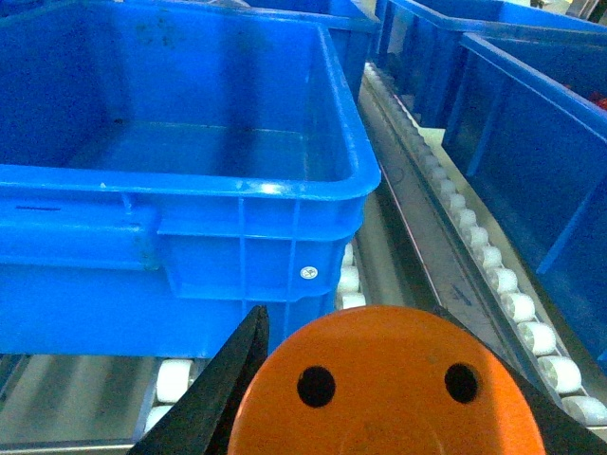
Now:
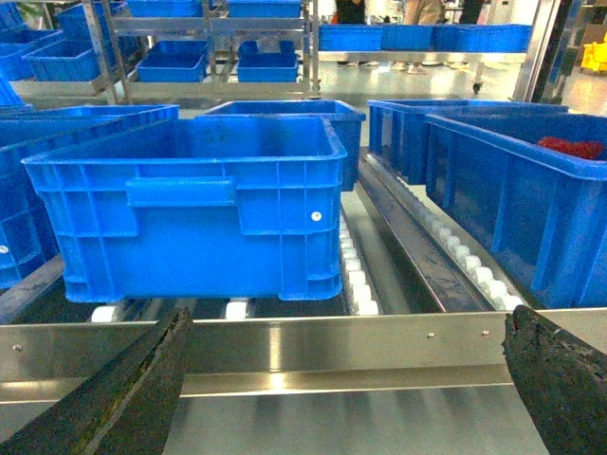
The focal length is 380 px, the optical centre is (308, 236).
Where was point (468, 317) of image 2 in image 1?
hidden
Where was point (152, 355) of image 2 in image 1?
on the gripper
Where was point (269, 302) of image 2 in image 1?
hidden
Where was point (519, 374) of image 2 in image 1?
on the gripper
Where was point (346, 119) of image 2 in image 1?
[352, 29]
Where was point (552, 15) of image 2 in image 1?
out of view
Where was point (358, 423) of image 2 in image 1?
hidden
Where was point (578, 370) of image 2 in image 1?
on the gripper
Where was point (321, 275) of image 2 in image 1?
hidden
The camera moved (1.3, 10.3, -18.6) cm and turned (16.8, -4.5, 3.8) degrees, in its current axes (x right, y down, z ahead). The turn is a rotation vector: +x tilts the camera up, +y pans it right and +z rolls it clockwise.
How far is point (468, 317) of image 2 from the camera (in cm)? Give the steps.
Same point in image 1: hidden, so can't triangulate
Depth by eye ≈ 38.4 cm
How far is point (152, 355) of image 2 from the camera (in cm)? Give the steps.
Same point in image 1: it moves with the camera, so can't triangulate
Depth by eye ≈ 7.8 cm
